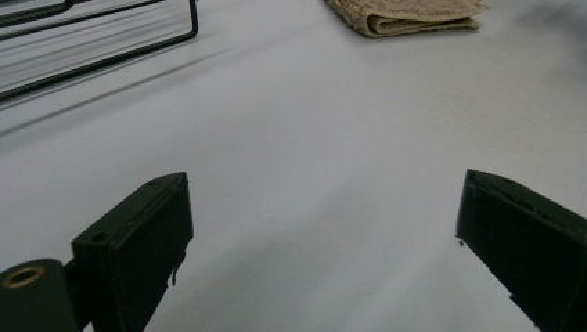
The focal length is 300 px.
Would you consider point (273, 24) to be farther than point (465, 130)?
Yes

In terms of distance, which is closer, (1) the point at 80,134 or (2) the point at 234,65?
(1) the point at 80,134

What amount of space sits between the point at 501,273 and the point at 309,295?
0.073 meters

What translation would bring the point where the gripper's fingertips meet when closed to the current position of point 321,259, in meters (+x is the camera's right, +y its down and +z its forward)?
(0.003, 0.035, 0.022)

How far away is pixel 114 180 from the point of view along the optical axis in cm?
14.8

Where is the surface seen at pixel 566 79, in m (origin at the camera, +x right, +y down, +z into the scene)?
(0.222, -0.071, 0.242)

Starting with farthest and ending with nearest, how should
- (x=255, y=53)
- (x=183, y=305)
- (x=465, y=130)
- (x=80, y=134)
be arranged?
(x=255, y=53), (x=465, y=130), (x=80, y=134), (x=183, y=305)

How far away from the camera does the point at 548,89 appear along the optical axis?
0.231 m

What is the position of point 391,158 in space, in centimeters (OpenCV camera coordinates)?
(5.6, -0.5, 17.5)

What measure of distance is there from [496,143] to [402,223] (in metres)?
0.096

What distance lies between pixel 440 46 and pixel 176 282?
26.2cm

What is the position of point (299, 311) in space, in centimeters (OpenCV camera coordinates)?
(0.2, 5.9, 12.2)

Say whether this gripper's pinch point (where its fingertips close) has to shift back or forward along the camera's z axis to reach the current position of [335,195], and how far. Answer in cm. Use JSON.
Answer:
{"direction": "forward", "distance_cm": 4.3}

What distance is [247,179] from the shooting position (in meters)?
0.157

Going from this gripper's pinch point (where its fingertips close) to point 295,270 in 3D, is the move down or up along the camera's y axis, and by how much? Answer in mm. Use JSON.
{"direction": "down", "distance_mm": 38}

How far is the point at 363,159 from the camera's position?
0.565 ft

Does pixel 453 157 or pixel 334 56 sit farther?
pixel 334 56

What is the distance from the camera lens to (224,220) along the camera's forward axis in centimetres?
14.2

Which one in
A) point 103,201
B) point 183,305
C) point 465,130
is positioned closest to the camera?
point 183,305

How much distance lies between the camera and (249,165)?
16.2cm

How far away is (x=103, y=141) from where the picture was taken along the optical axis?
161mm

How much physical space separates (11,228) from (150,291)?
0.355 feet

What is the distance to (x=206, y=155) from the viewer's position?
0.534 feet

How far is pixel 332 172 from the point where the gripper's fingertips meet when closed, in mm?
53

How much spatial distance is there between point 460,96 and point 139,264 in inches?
8.93

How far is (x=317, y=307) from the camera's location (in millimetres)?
124

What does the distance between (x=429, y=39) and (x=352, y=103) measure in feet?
0.388
